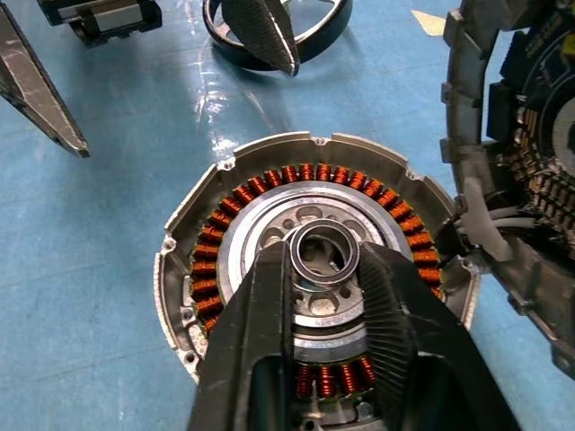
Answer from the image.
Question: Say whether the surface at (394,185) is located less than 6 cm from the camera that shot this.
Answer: no

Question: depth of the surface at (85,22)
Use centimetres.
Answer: 14.3 cm

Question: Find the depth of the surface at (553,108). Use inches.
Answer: 2.9 in

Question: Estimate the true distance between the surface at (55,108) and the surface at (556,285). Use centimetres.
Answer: 13.3 cm

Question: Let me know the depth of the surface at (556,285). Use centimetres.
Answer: 7.7 cm

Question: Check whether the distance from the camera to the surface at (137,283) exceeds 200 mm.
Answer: no

